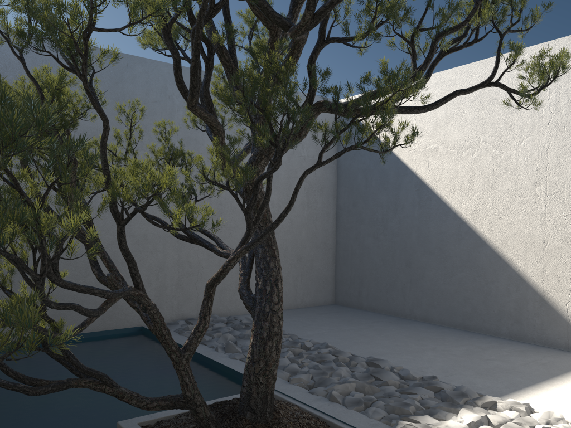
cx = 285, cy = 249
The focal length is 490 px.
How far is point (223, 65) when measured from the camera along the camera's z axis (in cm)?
230

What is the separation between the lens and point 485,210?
4.94m

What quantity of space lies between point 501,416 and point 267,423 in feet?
4.40

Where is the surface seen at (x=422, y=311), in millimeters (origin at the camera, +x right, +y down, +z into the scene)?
(1551, 703, 5586)

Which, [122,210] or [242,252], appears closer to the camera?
[122,210]

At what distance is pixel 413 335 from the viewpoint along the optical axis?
4870 mm

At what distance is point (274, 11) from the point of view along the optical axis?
1706 mm

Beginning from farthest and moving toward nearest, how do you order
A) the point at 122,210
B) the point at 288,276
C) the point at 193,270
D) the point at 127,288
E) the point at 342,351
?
the point at 288,276, the point at 193,270, the point at 342,351, the point at 127,288, the point at 122,210

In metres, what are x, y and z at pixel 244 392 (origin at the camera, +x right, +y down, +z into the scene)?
(-0.20, 0.71, 2.44)

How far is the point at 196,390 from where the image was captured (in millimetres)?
2221

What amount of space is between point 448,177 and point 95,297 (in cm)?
384

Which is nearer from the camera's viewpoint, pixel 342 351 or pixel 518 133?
pixel 342 351

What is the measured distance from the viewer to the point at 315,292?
258 inches

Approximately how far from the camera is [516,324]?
4716 millimetres

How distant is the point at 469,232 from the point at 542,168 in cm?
93

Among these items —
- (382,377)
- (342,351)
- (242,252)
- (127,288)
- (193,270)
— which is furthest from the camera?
(193,270)

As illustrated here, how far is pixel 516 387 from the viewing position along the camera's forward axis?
334cm

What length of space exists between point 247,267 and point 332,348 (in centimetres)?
189

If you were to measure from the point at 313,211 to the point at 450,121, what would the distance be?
2034 mm

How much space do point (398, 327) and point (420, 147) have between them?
2.02 metres

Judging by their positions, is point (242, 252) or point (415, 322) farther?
point (415, 322)

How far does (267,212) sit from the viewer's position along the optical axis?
2.53 metres

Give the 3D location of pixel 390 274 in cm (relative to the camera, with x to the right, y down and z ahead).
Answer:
(126, 30, 595)
